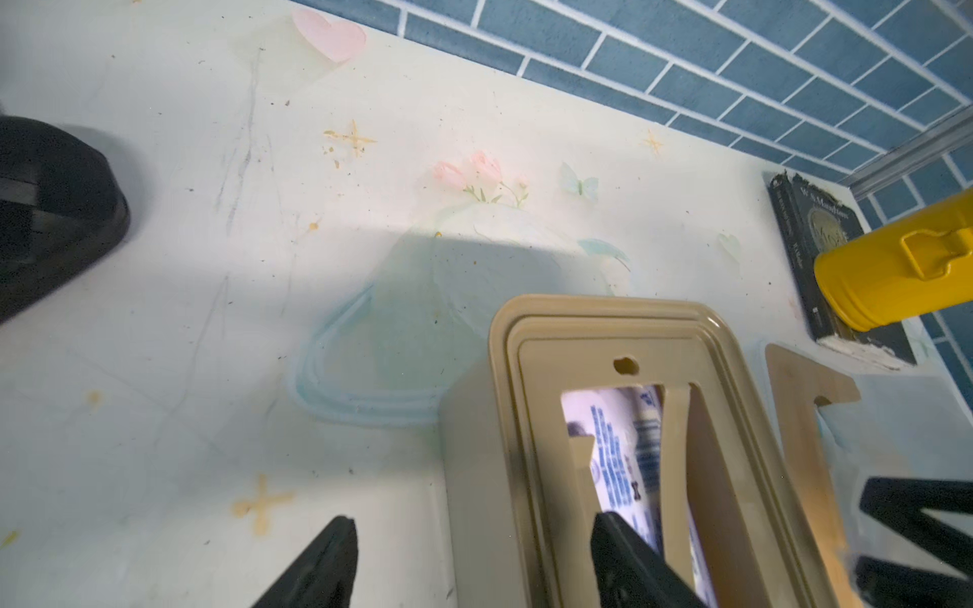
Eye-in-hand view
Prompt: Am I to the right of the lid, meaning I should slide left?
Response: No.

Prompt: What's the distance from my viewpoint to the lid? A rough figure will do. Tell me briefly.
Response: The lid is at a depth of 12 cm.

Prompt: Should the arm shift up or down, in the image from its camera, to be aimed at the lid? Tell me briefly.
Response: In the wrist camera frame, the gripper points at the lid by going up.

